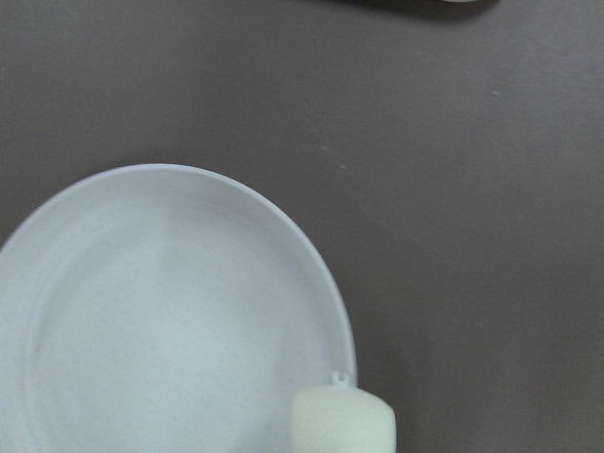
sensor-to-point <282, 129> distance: 26.4 cm
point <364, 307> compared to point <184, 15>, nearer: point <364, 307>
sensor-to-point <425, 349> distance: 23.4 cm
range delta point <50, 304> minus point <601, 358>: 4.1 cm
